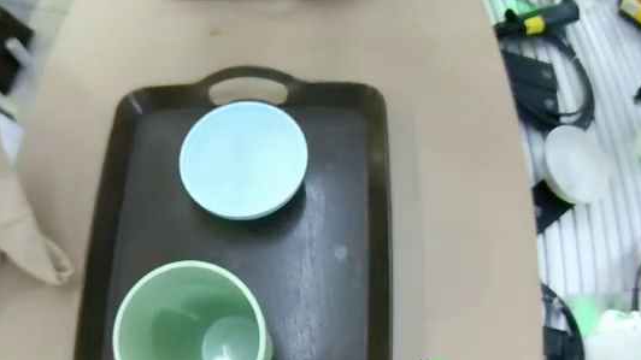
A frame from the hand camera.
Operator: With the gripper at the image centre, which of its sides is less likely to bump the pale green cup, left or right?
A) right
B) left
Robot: A
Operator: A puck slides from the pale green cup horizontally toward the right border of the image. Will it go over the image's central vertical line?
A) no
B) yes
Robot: B
